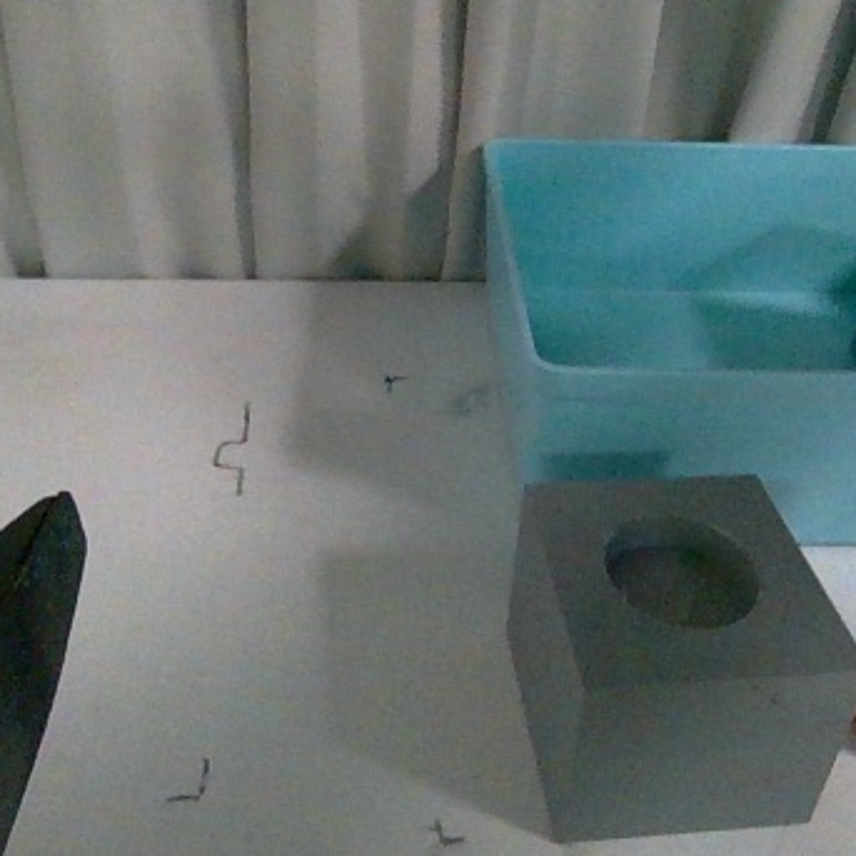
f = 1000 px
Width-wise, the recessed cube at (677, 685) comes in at 11.8 cm.
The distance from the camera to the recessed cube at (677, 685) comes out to 28.9 cm.
